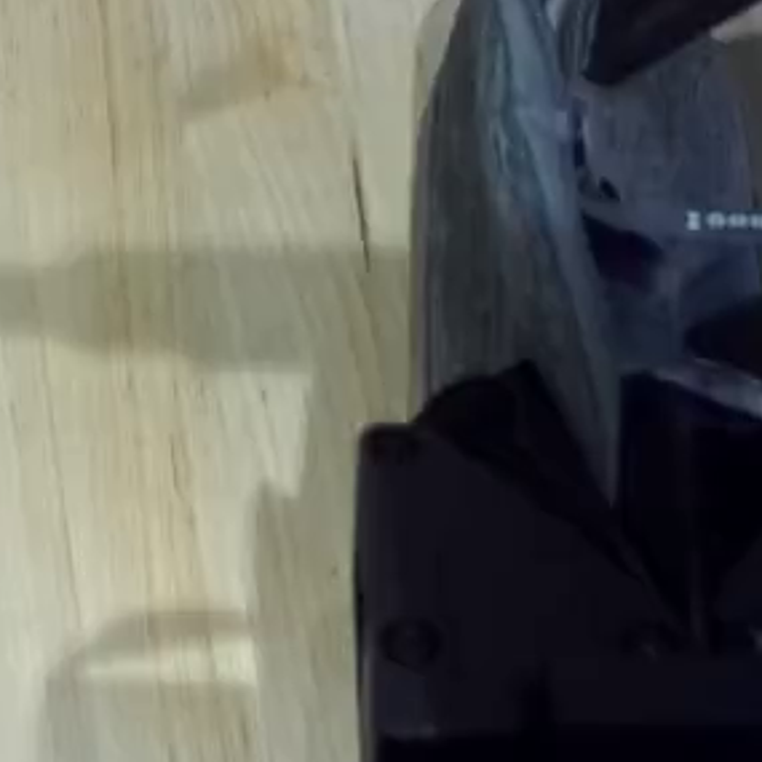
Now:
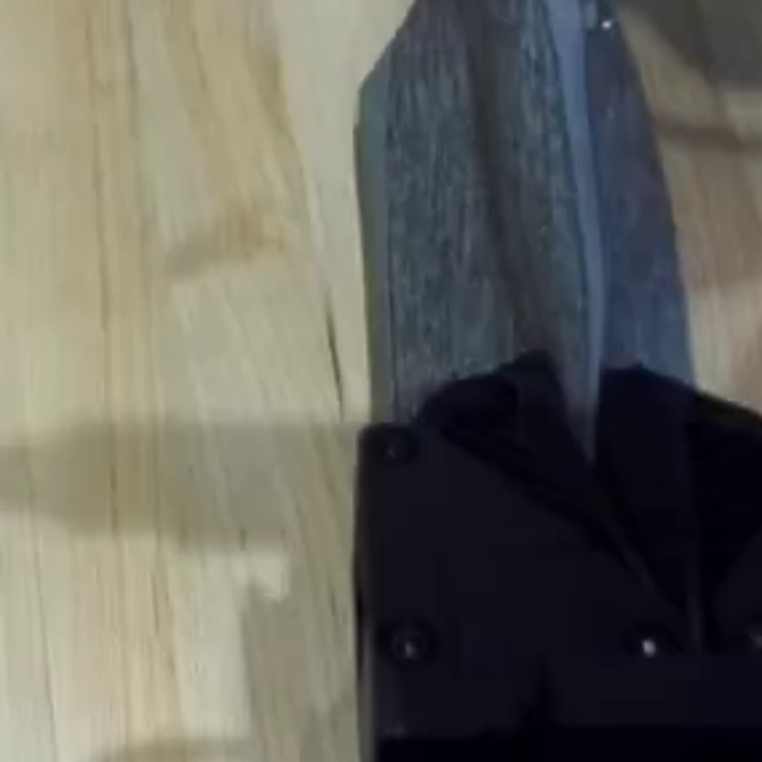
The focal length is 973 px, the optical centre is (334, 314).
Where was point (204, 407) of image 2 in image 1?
[223, 257]
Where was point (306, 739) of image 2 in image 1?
[329, 595]
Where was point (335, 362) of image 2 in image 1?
[363, 210]
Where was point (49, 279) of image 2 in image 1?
[53, 116]
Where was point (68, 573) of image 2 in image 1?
[83, 427]
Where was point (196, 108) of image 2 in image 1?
out of view
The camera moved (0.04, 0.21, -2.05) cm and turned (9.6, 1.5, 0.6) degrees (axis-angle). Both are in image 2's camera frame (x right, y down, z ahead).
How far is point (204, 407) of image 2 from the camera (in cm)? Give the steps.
Same point in image 1: (223, 257)
Lens distortion: small
With the camera's turn undone = (223, 257) rotated by (-9.6, -1.5, -0.6) degrees = (197, 422)
Shift in y = 422 - 407 = 15 px
Pixels from centre = 422 - 314 = 108 px
Depth = (focal length * move down - pixels from centre * move ahead) / shift = (973 * 0.21 - 108 * (-2.05)) / 15 = (204.33 - (-221.4)) / 15 = 425.73 / 15 = 28.4 cm
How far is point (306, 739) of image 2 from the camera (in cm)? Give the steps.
Same point in image 1: (329, 595)
Lens distortion: small
With the camera's turn undone = (329, 595) rotated by (-9.6, -1.5, -0.6) degrees = (306, 783)
Shift in y = 783 - 739 = 44 px
Pixels from centre = 783 - 314 = 469 px
Depth = (focal length * move down - pixels from centre * move ahead) / shift = (973 * 0.21 - 469 * (-2.05)) / 44 = (204.33 - (-961.45)) / 44 = 1165.78 / 44 = 26.5 cm
